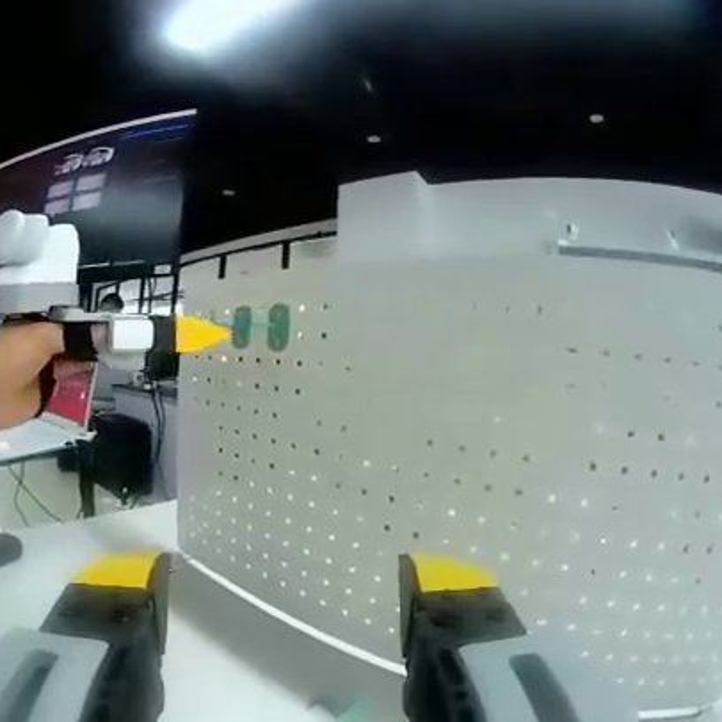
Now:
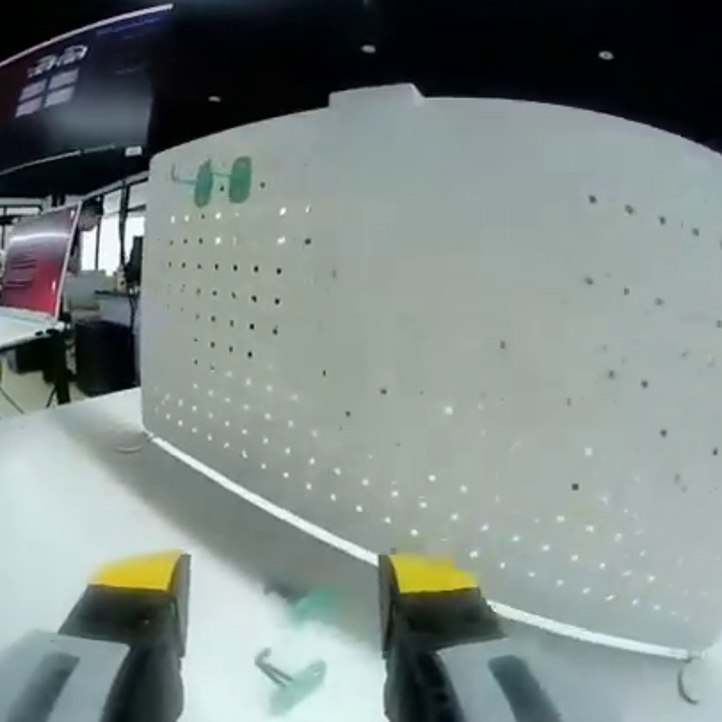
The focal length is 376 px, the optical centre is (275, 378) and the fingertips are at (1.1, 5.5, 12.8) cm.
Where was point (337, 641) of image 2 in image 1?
out of view
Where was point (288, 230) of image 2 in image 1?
[317, 362]
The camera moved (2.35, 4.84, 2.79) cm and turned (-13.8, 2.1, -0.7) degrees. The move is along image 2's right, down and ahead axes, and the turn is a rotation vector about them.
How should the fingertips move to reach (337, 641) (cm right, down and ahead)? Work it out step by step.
Match in image 1: out of view, so can't triangulate
Depth ≈ 21.0 cm
Right of the camera ≈ 4.3 cm
Down from the camera ≈ 18.1 cm
Offset = (right, down, depth) - fingertips = (4.3, 18.1, 21.0) - (1.1, 5.5, 12.8) = (3.2, 12.6, 8.2) cm
Would the fingertips close on that exact spot? no
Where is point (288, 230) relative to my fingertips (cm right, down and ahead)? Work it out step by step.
Match in image 1: (317, 362)
Lens distortion: too large to triangulate
Depth ≈ 28.7 cm
Right of the camera ≈ 1.1 cm
Down from the camera ≈ -12.0 cm
Offset = (right, down, depth) - fingertips = (1.1, -12.0, 28.7) - (1.1, 5.5, 12.8) = (0.0, -17.5, 15.9) cm
Would the fingertips close on that exact spot? no
